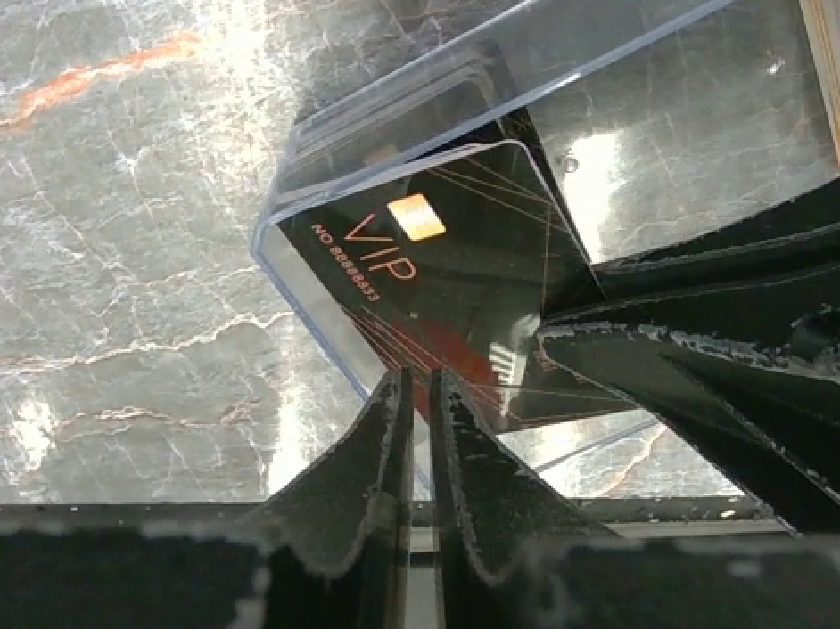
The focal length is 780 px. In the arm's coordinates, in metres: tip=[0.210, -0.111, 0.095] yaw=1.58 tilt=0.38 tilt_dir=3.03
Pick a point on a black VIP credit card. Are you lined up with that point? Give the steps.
Black VIP credit card: at (443, 250)
Where the gripper would land: (415, 306)
Offset right in the image ≈ 0.006 m
Offset up in the image ≈ 0.017 m
Image right, in the arm's axes = (cos(yaw), sin(yaw)) = (cos(1.58), sin(1.58)) = (-0.009, 1.000)
Image up, in the arm's axes = (-sin(yaw), cos(yaw)) = (-1.000, -0.009)
Move = offset right × image right + offset up × image up = 0.006 × (-0.009, 1.000) + 0.017 × (-1.000, -0.009) = (-0.017, 0.006) m
Goal = tip + move = (0.210, -0.111) + (-0.017, 0.006) = (0.193, -0.105) m
Distance to move = √((-0.017)² + 0.006²) = 0.018 m
Lined up (within 0.02 m)? 0.018 < 0.02, so yes
